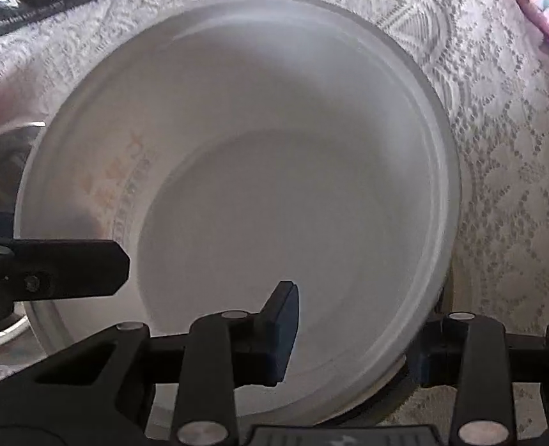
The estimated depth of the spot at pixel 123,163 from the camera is 167 millimeters.
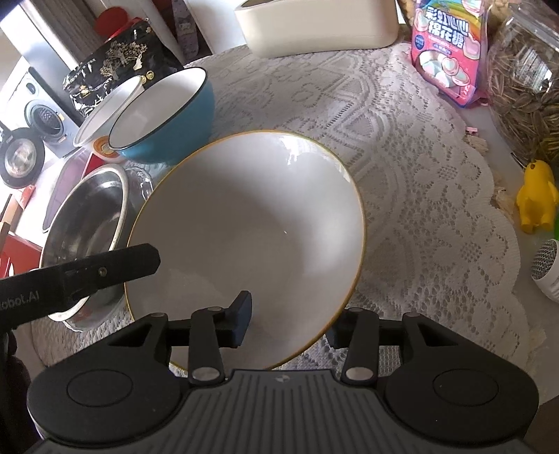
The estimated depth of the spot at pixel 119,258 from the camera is 121 millimeters.
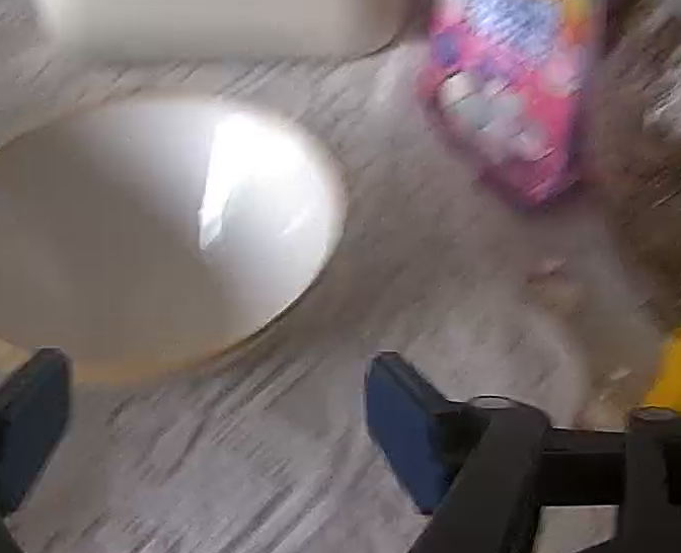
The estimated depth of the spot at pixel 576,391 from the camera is 294 millimeters.
